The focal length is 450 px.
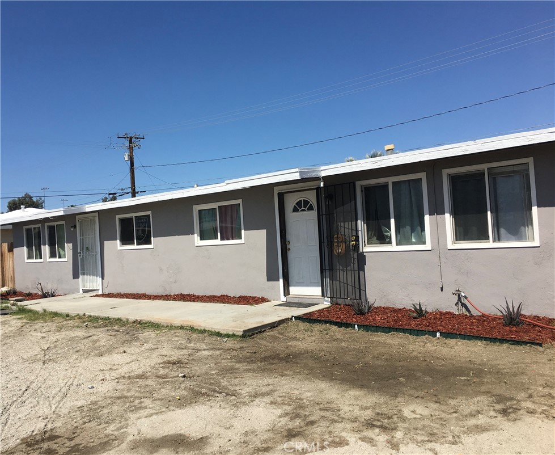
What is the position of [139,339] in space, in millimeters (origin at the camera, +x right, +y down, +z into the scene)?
(-2373, 1928, 7691)

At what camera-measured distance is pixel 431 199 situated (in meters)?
7.89

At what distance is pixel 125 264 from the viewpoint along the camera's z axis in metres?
13.9

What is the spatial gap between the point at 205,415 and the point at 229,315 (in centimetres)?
456

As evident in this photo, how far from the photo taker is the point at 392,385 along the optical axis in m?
4.84

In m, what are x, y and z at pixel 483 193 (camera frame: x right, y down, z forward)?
(3.42, -0.57, 7.42)

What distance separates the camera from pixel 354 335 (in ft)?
23.5

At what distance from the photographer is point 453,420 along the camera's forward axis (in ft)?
12.8

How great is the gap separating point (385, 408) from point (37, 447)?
3161 millimetres

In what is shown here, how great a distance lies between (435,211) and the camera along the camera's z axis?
784 cm

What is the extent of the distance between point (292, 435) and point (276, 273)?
6528mm

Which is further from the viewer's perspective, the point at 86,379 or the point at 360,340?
the point at 360,340

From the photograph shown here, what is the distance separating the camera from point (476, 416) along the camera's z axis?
3.95m

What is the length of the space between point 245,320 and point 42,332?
13.9ft

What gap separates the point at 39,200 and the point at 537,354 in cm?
6838

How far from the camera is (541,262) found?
22.5ft

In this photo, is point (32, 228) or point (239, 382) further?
point (32, 228)

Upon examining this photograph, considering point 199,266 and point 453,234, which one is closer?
point 453,234

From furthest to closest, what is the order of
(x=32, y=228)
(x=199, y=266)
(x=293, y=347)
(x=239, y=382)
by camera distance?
(x=32, y=228) > (x=199, y=266) > (x=293, y=347) > (x=239, y=382)

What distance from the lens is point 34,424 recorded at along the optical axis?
14.7 ft

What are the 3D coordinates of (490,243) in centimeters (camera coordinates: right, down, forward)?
(349, 26, 731)

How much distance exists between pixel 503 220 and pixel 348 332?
122 inches

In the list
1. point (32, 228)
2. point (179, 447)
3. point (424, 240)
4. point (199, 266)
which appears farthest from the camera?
point (32, 228)
